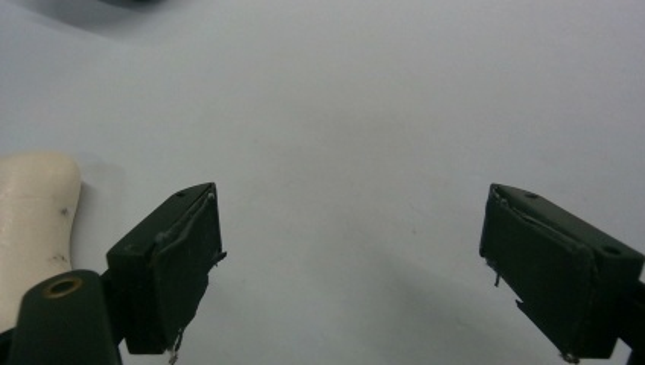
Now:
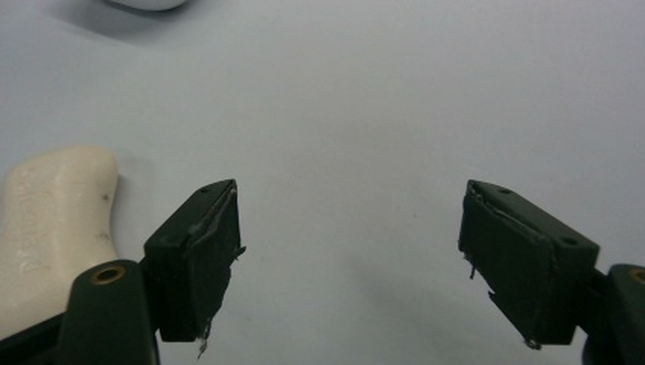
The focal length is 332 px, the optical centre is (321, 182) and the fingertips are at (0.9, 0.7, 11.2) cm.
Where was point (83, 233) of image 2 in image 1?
[34, 255]
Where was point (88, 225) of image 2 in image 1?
[41, 246]
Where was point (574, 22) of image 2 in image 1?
[579, 19]
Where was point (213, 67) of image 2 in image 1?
[194, 63]
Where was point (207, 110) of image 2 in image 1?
[185, 109]
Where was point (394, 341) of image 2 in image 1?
out of view
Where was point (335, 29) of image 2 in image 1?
[327, 23]
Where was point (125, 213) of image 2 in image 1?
[89, 227]
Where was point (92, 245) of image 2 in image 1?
[44, 270]
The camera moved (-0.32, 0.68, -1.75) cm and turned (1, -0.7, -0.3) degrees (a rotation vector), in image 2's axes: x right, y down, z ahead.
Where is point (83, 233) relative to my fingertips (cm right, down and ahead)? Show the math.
In image 1: (34, 255)
Lens distortion: small
Corrected for the turn = (34, 255) rotated by (-1, 0.7, 0.3) degrees = (40, 259)
Disparity in x = 40 - 83 = -43 px
Pixels from centre = 40 - 321 = -281 px
Depth = (focal length * move right - pixels from centre * move ahead) / disparity = (332 * (-0.32) - (-281) * (-1.75)) / (-43) = (-106.24 - 491.75) / (-43) = -597.99 / (-43) = 13.9 cm
Right of the camera: about -10.1 cm
Down from the camera: about 2.2 cm
From the fingertips = (right, down, depth) - fingertips = (-10.1, 2.2, 13.9) - (0.9, 0.7, 11.2) = (-11.0, 1.5, 2.7) cm
Between the fingers? no
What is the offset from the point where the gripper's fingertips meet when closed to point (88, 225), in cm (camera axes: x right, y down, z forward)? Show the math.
In image 1: (41, 246)
Lens distortion: small
Corrected for the turn = (41, 246) rotated by (-1, 0.7, 0.3) degrees = (47, 250)
Disparity in x = 47 - 88 = -41 px
Pixels from centre = 47 - 321 = -274 px
Depth = (focal length * move right - pixels from centre * move ahead) / disparity = (332 * (-0.32) - (-274) * (-1.75)) / (-41) = (-106.24 - 479.5) / (-41) = -585.74 / (-41) = 14.3 cm
Right of the camera = (x - centre x) * depth / focal length = (88 - 321) * 14.3 / 332 = -10.0 cm
Down from the camera = (y - centre y) * depth / focal length = (225 - 182) * 14.3 / 332 = 1.9 cm
From the fingertips = (right, down, depth) - fingertips = (-10.0, 1.9, 14.3) - (0.9, 0.7, 11.2) = (-10.9, 1.2, 3.1) cm
Between the fingers? no
